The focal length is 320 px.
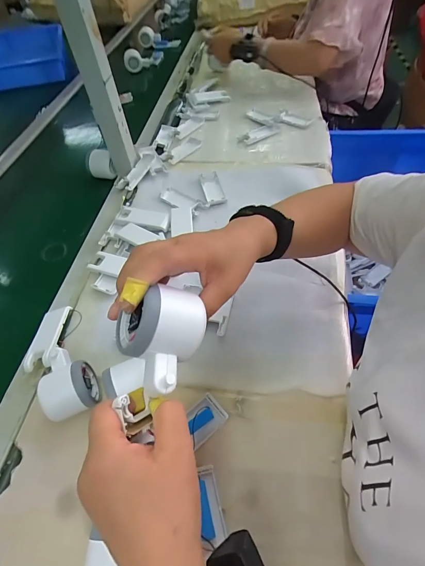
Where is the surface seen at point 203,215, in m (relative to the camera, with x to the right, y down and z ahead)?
(-0.016, -0.126, 0.596)

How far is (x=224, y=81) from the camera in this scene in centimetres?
85.3

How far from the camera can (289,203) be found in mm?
371

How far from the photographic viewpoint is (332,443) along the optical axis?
0.36 metres

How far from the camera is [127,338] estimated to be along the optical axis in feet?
0.82

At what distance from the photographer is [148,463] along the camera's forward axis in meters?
0.20

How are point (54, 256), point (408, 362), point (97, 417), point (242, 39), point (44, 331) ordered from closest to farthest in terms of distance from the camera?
1. point (97, 417)
2. point (408, 362)
3. point (44, 331)
4. point (54, 256)
5. point (242, 39)

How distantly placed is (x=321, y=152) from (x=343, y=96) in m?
0.38

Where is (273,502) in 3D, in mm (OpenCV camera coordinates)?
(64, 230, 336)

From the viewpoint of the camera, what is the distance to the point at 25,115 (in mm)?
1041

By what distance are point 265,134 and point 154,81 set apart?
0.53 m

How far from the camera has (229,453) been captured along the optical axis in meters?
0.37

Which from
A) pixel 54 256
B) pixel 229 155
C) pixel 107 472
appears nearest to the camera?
pixel 107 472

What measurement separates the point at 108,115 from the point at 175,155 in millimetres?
167

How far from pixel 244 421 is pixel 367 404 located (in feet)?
0.52

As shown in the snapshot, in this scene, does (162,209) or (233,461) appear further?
(162,209)

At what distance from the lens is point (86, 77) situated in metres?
0.52

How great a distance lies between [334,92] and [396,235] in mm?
797

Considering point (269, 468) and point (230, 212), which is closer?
point (269, 468)

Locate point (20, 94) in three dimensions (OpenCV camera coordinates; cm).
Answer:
(-59.0, -58.0, 98.1)

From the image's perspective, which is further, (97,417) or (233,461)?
(233,461)

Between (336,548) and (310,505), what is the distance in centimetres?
3.8

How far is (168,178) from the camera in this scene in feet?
2.14
